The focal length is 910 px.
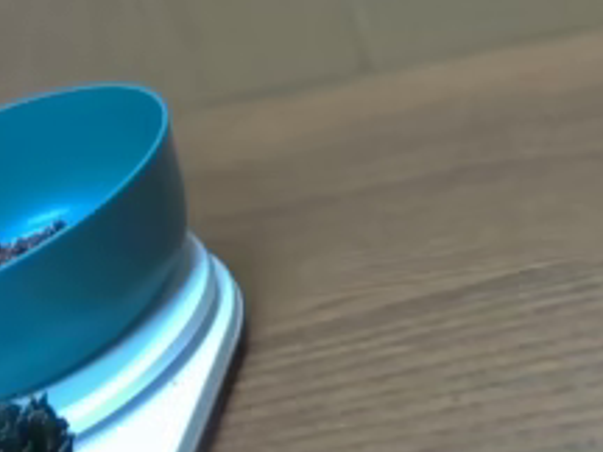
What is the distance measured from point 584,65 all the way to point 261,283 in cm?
24.4

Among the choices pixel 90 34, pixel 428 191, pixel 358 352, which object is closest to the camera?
pixel 358 352

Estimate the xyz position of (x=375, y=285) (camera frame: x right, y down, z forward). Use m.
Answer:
(0.036, 0.028, 0.435)

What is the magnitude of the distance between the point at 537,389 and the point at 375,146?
9.39 inches

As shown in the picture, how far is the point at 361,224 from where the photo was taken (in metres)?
0.484

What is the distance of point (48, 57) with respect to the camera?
2.327ft

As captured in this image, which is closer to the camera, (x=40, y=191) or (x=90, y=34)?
(x=40, y=191)

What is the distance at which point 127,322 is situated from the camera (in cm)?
39.1

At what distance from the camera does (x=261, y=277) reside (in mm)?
475

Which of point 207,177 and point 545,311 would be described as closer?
point 545,311

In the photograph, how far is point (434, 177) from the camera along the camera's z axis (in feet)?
1.625

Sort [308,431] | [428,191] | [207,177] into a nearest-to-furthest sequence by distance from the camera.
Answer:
[308,431] < [428,191] < [207,177]

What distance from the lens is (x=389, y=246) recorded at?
1.501 feet

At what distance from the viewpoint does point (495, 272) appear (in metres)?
0.409

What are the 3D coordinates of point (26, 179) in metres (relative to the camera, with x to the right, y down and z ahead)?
(-0.132, -0.025, 0.490)

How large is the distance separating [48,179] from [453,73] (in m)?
0.258

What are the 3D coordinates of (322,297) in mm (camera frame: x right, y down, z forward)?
(12, 33, 442)

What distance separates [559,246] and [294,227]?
0.155 m

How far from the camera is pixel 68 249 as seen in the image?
35.2 centimetres

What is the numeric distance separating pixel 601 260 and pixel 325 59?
318 millimetres

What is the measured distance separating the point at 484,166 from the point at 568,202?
67 mm

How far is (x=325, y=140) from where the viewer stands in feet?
1.892
